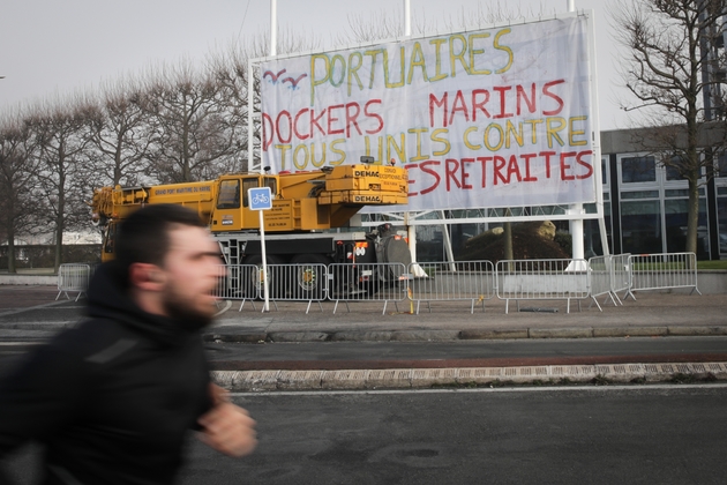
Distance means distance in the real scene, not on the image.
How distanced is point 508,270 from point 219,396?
14.0 m

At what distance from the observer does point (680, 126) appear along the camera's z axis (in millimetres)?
23375

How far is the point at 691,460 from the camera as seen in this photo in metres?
5.20

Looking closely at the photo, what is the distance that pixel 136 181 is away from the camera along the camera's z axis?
34.9m

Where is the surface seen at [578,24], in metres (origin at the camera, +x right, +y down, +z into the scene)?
(5.66, -5.72, 20.20)

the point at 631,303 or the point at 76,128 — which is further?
the point at 76,128

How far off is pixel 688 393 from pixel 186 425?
6.35 m

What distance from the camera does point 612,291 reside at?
16562 mm

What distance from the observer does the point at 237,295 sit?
17.9 meters

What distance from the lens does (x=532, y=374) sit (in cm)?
793

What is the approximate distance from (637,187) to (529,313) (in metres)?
20.5

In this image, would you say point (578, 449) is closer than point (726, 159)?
Yes

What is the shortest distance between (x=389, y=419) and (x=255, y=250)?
14.5 m

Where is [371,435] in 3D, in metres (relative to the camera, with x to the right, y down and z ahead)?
(0.06, 1.50, 5.95)

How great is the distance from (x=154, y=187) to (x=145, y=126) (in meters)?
12.7

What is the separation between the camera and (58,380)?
177 cm

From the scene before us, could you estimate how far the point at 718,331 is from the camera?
39.5ft

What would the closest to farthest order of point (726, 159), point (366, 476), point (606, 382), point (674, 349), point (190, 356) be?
point (190, 356) → point (366, 476) → point (606, 382) → point (674, 349) → point (726, 159)

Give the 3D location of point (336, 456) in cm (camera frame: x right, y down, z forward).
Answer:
(-19, 151, 542)

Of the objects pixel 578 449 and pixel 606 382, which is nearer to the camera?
pixel 578 449

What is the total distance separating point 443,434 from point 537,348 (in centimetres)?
518

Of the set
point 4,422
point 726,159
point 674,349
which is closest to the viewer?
point 4,422

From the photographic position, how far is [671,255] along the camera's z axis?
18562mm
